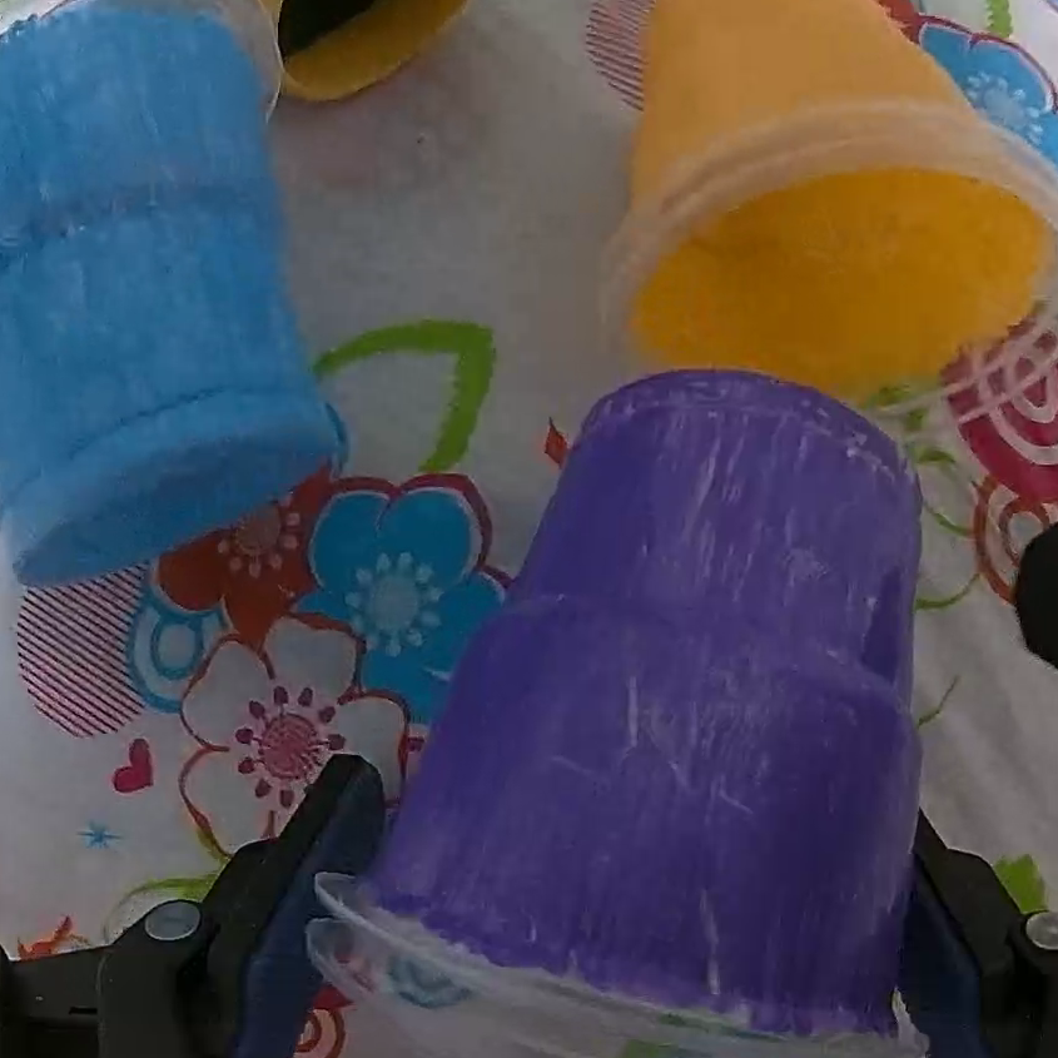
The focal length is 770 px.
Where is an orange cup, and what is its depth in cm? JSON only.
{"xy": [769, 185], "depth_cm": 8.1}
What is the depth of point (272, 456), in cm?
9.1
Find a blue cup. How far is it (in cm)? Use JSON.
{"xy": [73, 163], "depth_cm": 6.6}
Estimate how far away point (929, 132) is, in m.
0.07
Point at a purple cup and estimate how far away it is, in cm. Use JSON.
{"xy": [740, 497], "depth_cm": 8.2}
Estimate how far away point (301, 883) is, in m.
0.08
